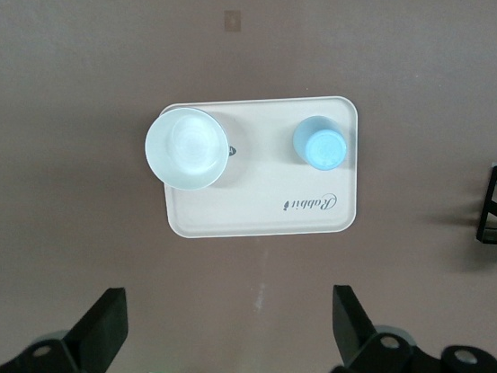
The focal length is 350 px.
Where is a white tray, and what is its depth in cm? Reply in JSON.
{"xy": [265, 180], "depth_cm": 56.4}
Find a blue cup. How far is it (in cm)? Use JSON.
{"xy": [319, 144], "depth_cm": 44.3}
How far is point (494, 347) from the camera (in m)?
0.626
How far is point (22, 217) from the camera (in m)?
0.587
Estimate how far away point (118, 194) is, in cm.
57.5
